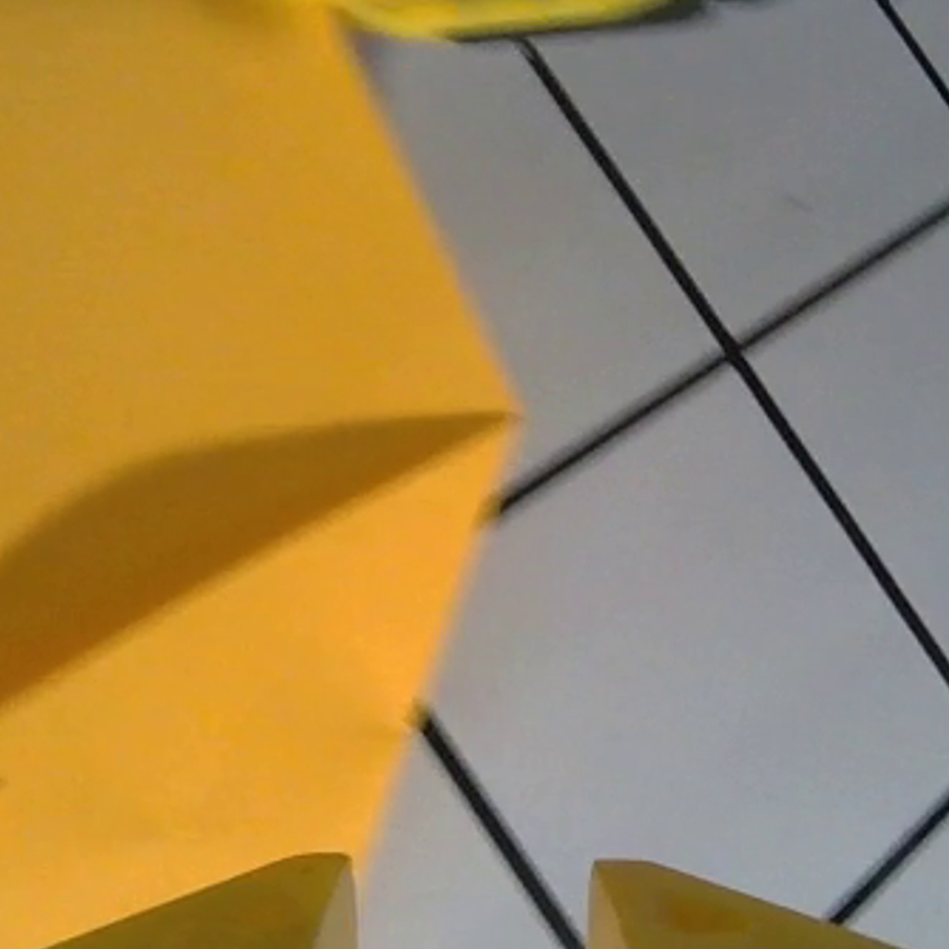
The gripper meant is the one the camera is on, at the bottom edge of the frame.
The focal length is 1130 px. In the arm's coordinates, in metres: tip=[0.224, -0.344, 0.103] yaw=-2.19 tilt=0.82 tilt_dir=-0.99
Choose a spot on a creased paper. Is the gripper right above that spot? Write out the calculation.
Creased paper: at (32, 299)
Where the gripper would land: (251, 877)
Error right in the image ≈ -0.041 m
Error up in the image ≈ 0.074 m
Image right, in the arm's axes = (cos(yaw), sin(yaw)) = (cos(-2.19), sin(-2.19)) = (-0.580, -0.814)
Image up, in the arm's axes = (-sin(yaw), cos(yaw)) = (0.814, -0.580)
Move = error right * image right + error up * image up = -0.041 * (-0.580, -0.814) + 0.074 * (0.814, -0.580) = (0.084, -0.010) m
Goal = tip + move = (0.224, -0.344) + (0.084, -0.010) = (0.308, -0.354) m
Length of the move = sqrt(0.084^2 + (-0.010)^2) = 0.085 m
Lined up (within 0.02 m)? 0.085 >= 0.02, so no
